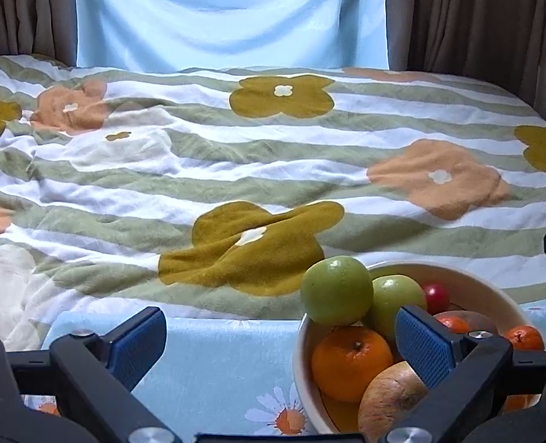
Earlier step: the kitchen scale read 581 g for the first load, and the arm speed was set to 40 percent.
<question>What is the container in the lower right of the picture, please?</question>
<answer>It is a bowl holding fruit and other round produce.</answer>
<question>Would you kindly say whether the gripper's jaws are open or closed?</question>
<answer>The gripper's jaws are open, with a wide gap between them.</answer>
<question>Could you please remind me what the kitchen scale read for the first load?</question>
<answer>The kitchen scale read 581 g for the first load.</answer>
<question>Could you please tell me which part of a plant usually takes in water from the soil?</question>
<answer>The roots.</answer>
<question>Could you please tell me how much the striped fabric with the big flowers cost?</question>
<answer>I'm sorry, but I can't tell its price from the photo.</answer>
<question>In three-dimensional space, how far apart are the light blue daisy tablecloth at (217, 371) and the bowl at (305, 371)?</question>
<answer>78 mm</answer>
